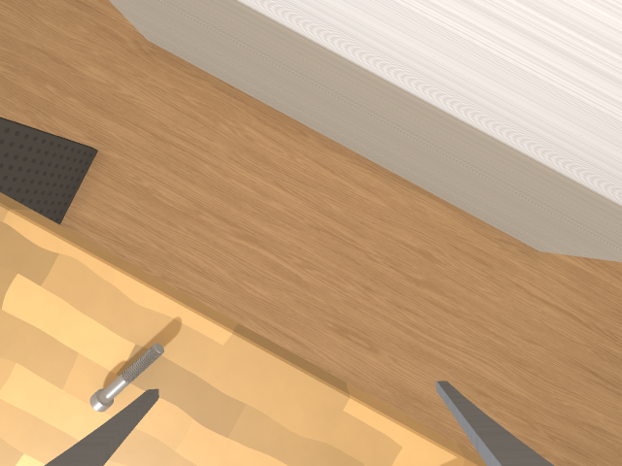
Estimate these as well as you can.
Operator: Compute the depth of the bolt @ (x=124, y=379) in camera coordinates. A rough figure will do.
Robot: around 34 cm
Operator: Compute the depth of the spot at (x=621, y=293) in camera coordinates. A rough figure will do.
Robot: around 101 cm
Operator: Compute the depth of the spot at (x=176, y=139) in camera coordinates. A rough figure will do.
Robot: around 104 cm
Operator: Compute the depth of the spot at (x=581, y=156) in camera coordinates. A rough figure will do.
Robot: around 44 cm
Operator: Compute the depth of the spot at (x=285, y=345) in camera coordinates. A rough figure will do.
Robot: around 104 cm
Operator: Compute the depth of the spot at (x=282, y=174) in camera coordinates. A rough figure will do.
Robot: around 103 cm
